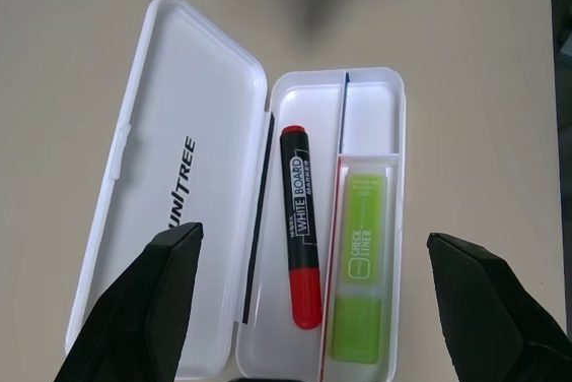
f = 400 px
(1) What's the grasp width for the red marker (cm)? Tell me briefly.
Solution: For the red marker, the width is 1.6 cm.
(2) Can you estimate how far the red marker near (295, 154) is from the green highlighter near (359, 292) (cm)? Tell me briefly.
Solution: Between the green highlighter near (359, 292) and the red marker near (295, 154), the distance is 9.2 cm.
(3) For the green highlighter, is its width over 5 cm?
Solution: No
